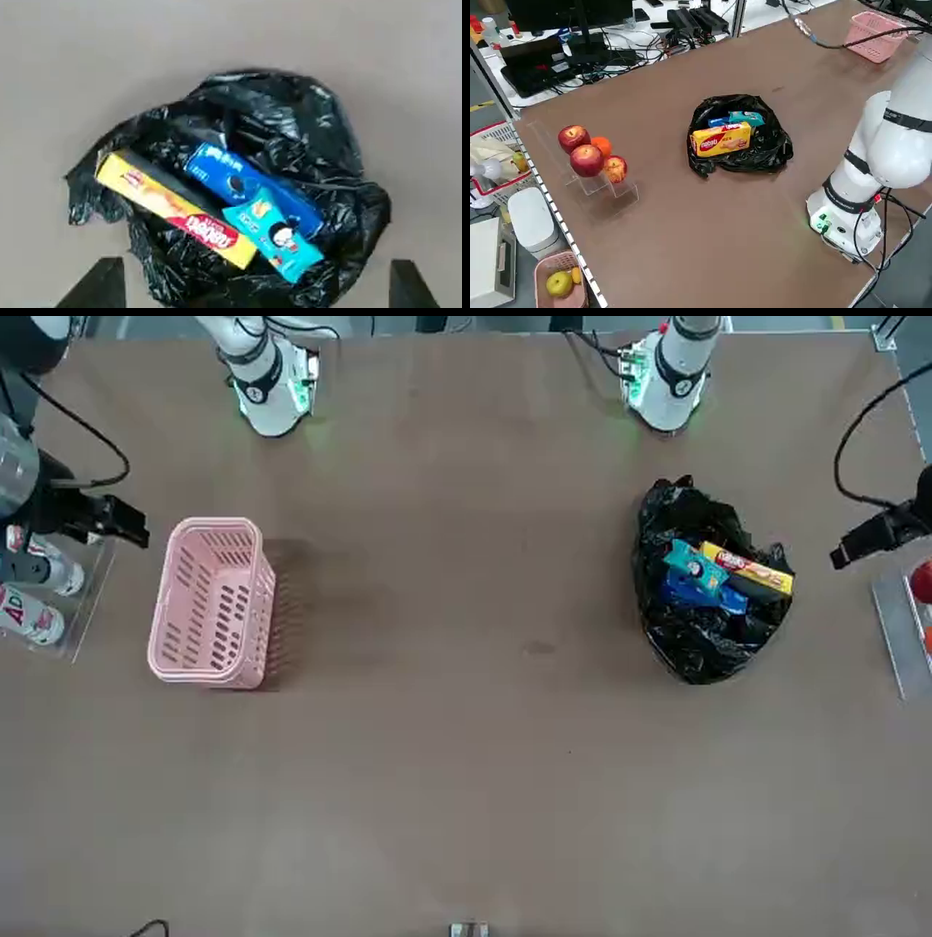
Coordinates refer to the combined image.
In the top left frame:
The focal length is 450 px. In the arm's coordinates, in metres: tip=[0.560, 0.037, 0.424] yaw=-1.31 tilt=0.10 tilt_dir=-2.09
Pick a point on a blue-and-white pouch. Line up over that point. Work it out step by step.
Blue-and-white pouch: at (227, 173)
Going straight down, the gripper lands at: (259, 105)
Error right in the image ≈ -0.040 m
Error up in the image ≈ -0.085 m
Image right, in the arm's axes = (cos(yaw), sin(yaw)) = (cos(-1.31), sin(-1.31)) = (0.258, -0.966)
Image up, in the arm's axes = (-sin(yaw), cos(yaw)) = (0.966, 0.258)
Move = error right × image right + error up × image up = -0.040 × (0.258, -0.966) + (-0.085) × (0.966, 0.258) = (-0.092, 0.017) m
New position = tip + move = (0.560, 0.037) + (-0.092, 0.017) = (0.468, 0.054) m
Distance to move = √((-0.092)² + 0.017²) = 0.094 m
Lined up before the move (within 0.02 m)? 0.094 ≥ 0.02, so no
